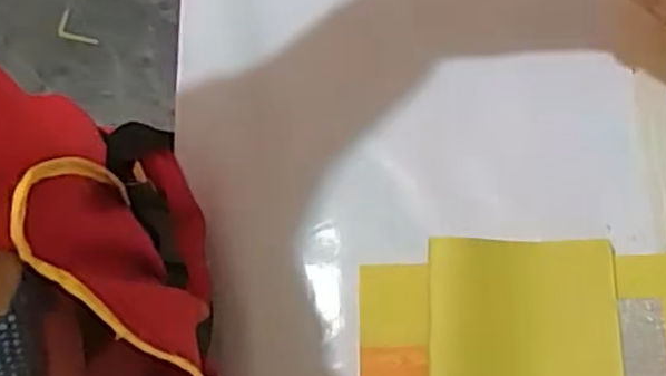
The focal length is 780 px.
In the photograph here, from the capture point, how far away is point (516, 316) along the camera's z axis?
0.433 m

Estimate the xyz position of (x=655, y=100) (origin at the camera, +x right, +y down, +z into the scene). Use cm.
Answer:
(21.2, -5.7, 48.3)

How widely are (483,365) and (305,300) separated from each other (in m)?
0.124

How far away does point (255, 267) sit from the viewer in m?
0.502

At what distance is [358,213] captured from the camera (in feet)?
1.647

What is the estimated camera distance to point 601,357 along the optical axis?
0.434m

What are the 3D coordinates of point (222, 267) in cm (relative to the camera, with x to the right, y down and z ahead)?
(-6.7, 4.9, 50.6)

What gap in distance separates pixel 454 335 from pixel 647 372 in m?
0.116

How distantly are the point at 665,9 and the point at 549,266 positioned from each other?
15.8 cm

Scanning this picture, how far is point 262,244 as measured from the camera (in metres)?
0.503

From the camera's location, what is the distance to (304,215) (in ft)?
1.652

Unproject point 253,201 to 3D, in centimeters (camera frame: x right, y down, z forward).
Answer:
(-4.8, 0.8, 50.8)

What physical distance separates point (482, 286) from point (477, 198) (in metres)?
0.082

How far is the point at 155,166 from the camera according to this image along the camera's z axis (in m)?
0.476

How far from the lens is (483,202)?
49.5 centimetres

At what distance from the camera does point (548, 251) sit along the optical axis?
44.3cm
